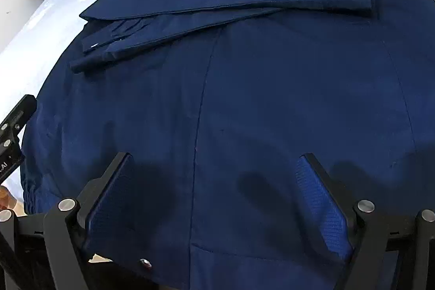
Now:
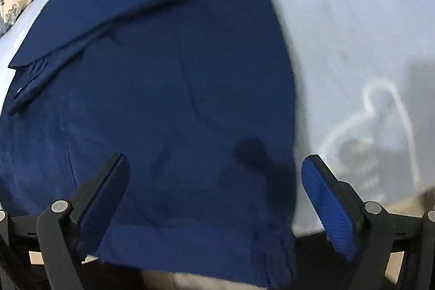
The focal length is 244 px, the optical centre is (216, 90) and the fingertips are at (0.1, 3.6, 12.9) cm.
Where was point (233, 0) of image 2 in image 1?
[432, 35]
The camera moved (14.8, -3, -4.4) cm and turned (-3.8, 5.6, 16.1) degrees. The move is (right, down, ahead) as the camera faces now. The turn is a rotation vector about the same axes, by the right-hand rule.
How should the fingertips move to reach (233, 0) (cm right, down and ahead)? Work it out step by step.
In image 1: (432, 35)
Lens distortion: too large to triangulate
Depth by eye ≈ 21.4 cm
Right of the camera ≈ 1.5 cm
Down from the camera ≈ -8.3 cm
Offset = (right, down, depth) − fingertips = (1.5, -8.3, 21.4) − (0.1, 3.6, 12.9) = (1.4, -11.9, 8.5) cm
Would closing now pinch that exact spot? no
